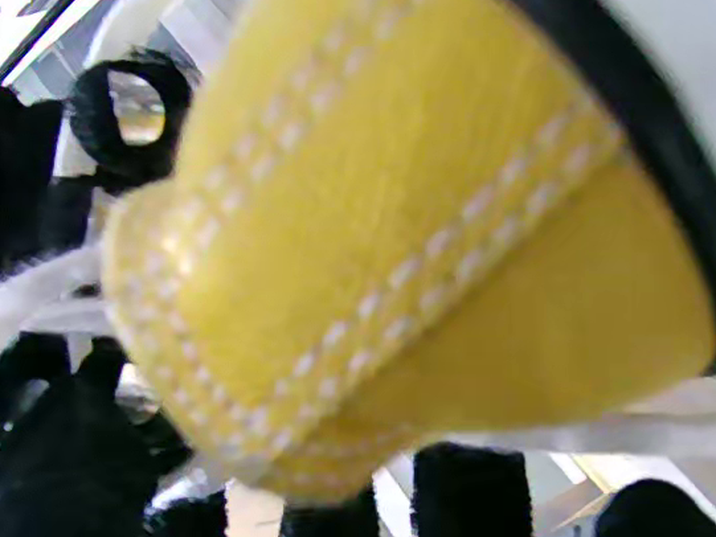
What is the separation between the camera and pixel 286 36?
5.0 centimetres

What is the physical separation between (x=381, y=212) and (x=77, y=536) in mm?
43

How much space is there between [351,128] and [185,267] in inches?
0.59

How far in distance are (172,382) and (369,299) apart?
0.64 inches

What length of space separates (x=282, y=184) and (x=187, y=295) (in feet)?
0.035

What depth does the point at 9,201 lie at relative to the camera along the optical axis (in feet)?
0.475

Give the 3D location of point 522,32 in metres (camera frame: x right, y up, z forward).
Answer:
(0.009, 0.013, 0.045)

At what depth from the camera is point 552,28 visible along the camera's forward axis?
0.146 ft

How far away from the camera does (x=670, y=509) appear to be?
0.354ft

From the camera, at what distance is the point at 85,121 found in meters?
0.119

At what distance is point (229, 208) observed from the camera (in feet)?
0.165

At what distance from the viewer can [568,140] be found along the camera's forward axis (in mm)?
45

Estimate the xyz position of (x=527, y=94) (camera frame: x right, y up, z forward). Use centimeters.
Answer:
(1.0, 1.0, 4.5)

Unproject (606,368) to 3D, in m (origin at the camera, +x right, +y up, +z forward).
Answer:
(0.019, -0.008, 0.055)

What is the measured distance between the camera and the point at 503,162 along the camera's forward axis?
4.6 centimetres

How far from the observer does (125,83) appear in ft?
0.391
